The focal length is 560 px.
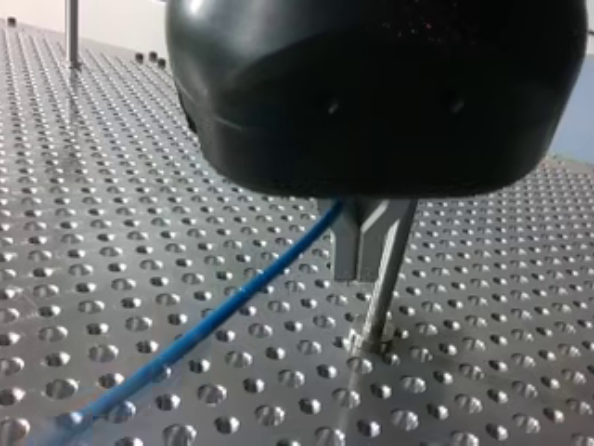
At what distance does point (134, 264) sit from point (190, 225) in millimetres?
50

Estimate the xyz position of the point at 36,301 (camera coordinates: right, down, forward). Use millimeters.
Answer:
(-96, 29, 210)

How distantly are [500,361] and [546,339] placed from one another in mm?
36

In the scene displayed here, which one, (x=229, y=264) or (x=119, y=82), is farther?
(x=119, y=82)

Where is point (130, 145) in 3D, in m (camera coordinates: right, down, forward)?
(-0.113, -0.052, 0.390)

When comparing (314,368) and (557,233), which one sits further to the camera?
(557,233)

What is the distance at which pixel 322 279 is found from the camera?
0.855 feet

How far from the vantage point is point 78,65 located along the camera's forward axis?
1.911ft

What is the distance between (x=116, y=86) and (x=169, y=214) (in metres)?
0.286

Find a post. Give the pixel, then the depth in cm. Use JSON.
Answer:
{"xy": [375, 313], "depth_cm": 21.4}

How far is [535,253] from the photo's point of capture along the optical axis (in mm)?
332

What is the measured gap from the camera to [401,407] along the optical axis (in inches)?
7.39

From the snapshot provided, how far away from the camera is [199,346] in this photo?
201mm

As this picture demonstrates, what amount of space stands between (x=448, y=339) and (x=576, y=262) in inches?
5.73

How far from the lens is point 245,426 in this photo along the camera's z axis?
6.64 inches

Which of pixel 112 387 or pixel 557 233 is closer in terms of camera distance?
pixel 112 387

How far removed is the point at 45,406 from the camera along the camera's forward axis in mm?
164

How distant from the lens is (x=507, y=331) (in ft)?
0.805
